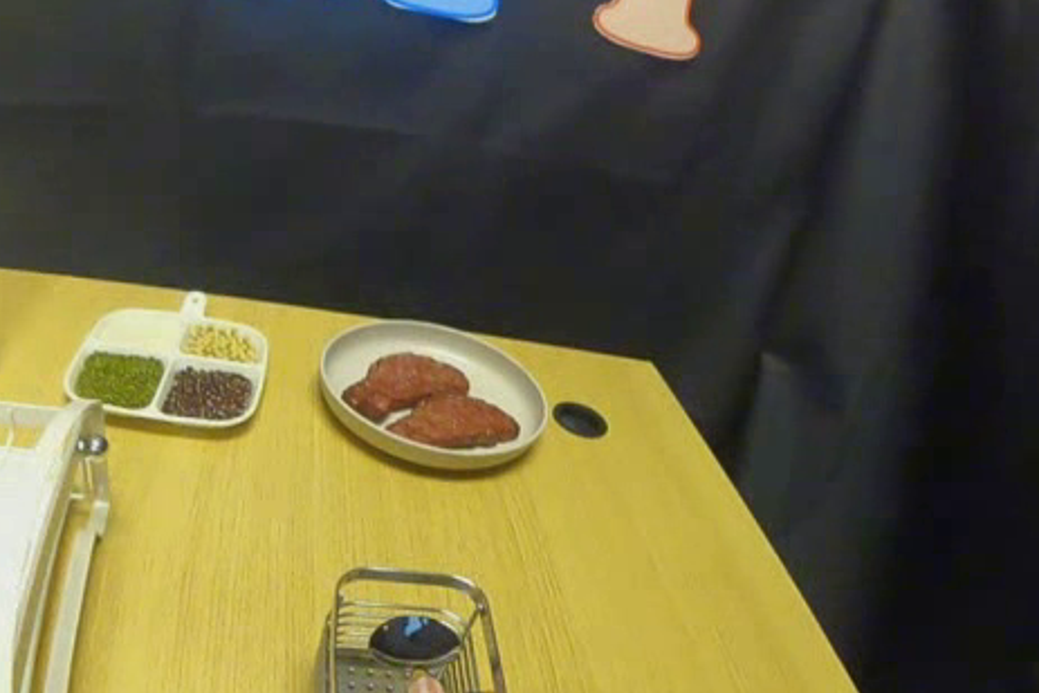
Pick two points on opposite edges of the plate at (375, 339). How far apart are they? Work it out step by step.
Real size ≈ 20.4 cm
Edges: (320, 358), (540, 431)
Size in pixels = sqrt((540 - 320)^2 + (431 - 358)^2) = 232 px
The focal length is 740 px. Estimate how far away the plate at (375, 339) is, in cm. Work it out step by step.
Depth = focal length * real size / size in pixels = 740 * 20.4 / 232 = 65.1 cm
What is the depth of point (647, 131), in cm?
88.1
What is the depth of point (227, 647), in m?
0.37
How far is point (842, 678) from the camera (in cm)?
45.8
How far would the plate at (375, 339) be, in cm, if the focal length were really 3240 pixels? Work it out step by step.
Depth = focal length * real size / size in pixels = 3240 * 20.4 / 232 = 284.9 cm
